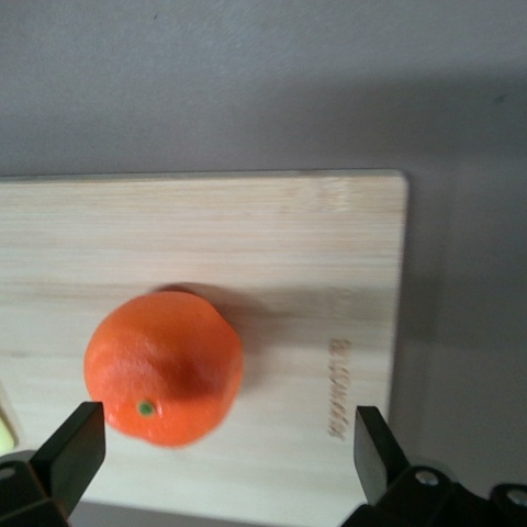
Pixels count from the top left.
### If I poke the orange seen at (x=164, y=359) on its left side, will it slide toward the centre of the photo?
yes

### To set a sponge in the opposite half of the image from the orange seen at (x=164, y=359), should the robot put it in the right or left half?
right

